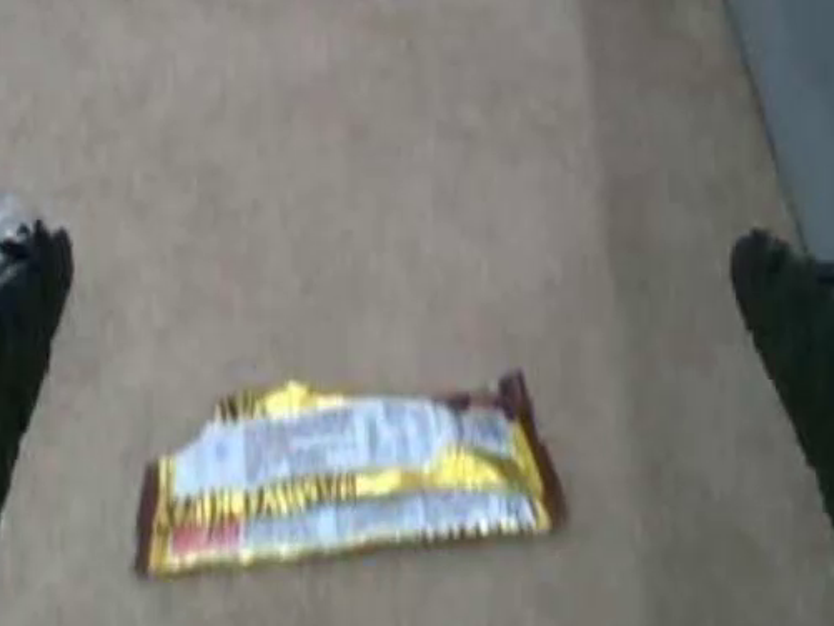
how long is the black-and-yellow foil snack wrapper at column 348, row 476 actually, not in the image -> 204 mm
